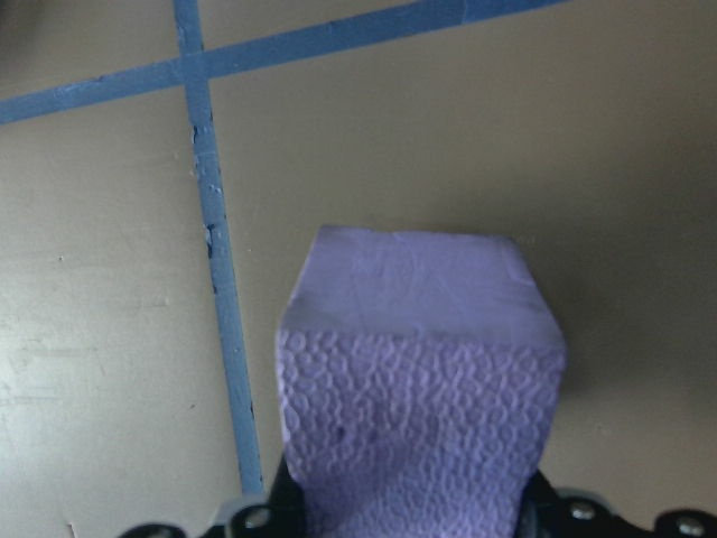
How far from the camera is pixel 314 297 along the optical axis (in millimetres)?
122

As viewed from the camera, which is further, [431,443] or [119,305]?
[119,305]

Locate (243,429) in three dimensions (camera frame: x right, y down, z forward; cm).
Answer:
(-5.1, 6.9, 22.1)

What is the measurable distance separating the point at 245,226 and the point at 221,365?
6.1 centimetres

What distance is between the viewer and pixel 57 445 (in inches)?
9.88

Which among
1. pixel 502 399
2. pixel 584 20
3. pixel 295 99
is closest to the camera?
pixel 502 399

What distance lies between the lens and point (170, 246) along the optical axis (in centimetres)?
21.3

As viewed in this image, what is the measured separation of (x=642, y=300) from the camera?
17.3cm

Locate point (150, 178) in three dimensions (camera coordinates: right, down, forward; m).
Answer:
(-0.086, -0.036, 0.211)

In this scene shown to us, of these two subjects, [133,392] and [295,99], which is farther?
[133,392]

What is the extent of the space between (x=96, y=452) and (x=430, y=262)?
200 mm

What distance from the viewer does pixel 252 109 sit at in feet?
0.640

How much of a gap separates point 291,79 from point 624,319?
0.474 ft

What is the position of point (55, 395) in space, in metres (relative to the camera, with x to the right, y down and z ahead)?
(-0.146, 0.060, 0.245)

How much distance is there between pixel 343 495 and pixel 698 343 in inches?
5.04

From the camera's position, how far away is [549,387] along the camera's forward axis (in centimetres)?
11.3

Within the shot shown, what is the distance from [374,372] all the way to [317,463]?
0.029 meters

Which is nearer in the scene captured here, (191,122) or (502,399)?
(502,399)

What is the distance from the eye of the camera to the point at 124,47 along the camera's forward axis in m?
0.206

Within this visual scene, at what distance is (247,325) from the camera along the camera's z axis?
0.704ft

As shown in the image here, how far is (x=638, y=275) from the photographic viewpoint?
0.564 feet

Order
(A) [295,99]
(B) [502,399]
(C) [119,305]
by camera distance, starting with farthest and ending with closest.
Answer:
1. (C) [119,305]
2. (A) [295,99]
3. (B) [502,399]

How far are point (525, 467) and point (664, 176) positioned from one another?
0.105 m
